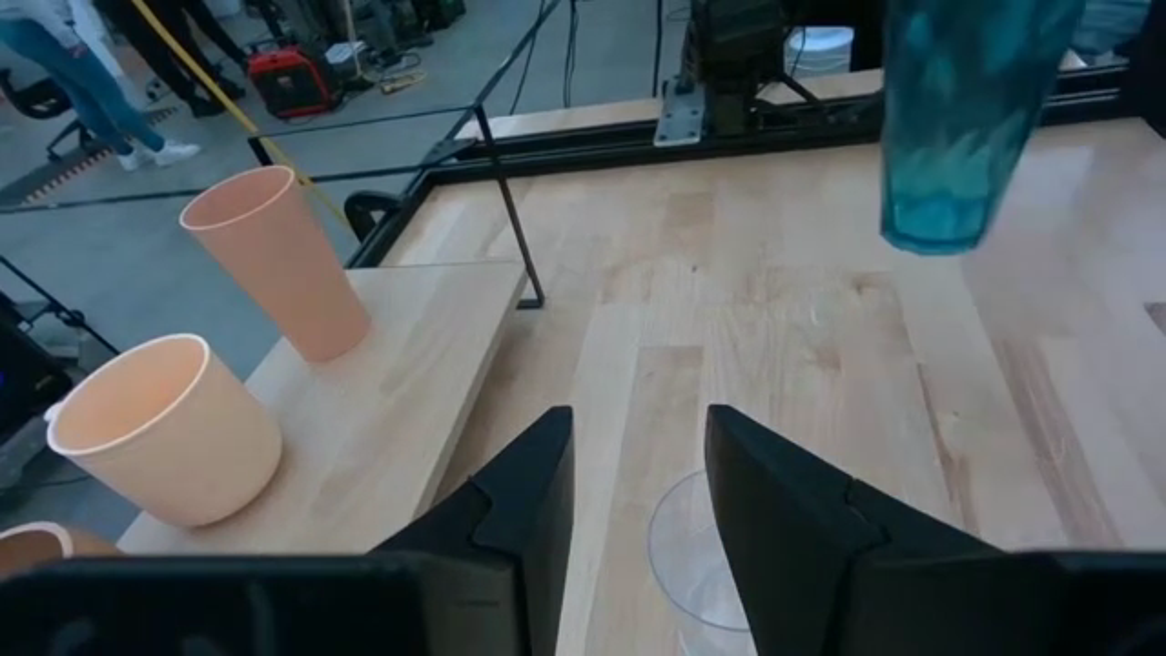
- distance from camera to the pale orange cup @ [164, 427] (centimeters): 29.6
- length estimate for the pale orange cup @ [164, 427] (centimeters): 11.1
